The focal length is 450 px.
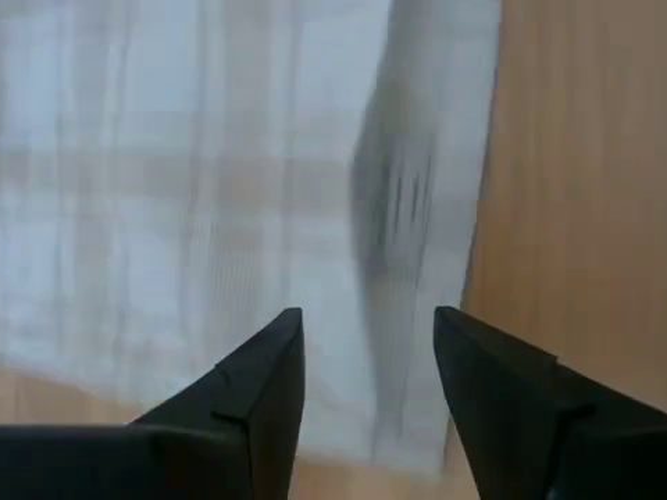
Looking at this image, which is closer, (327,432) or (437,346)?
(437,346)

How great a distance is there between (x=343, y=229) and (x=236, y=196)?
44 mm

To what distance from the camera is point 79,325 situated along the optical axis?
195 millimetres

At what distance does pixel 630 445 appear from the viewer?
47 millimetres

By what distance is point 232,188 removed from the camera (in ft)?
0.558

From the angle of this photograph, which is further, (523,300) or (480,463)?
(523,300)

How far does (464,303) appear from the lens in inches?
5.80

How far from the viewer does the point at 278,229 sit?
16.5 cm

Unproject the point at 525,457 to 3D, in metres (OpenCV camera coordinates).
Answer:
(0.028, 0.031, 0.067)

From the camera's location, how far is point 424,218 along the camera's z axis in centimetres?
15.0

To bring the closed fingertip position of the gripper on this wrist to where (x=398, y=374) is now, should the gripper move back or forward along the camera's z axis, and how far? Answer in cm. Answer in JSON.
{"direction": "forward", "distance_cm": 4.5}

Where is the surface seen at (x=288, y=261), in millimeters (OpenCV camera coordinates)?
(-17, 4, 165)

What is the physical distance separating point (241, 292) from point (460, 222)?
8.4cm

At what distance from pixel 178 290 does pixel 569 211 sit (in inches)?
5.60

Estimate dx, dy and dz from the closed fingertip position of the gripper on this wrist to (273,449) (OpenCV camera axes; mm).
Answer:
(-18, 12, -37)

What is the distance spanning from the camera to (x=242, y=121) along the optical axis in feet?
0.551

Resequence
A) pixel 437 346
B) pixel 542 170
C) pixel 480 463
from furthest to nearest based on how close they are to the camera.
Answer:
pixel 542 170
pixel 437 346
pixel 480 463

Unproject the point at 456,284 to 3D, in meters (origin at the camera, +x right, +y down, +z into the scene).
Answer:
(0.040, 0.011, 0.148)

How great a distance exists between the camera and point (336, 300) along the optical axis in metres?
0.160

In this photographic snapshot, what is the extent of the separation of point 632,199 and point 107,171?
0.629ft

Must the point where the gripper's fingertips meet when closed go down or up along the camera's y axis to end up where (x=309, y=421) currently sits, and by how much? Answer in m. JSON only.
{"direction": "down", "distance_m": 0.043}

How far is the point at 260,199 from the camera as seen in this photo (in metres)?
0.167

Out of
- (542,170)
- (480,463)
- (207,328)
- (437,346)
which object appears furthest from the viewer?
(207,328)

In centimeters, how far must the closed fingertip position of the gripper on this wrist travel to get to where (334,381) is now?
5.9

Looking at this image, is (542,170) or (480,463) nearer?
(480,463)

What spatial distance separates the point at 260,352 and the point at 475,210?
0.094m

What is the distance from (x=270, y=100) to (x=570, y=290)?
0.393 feet
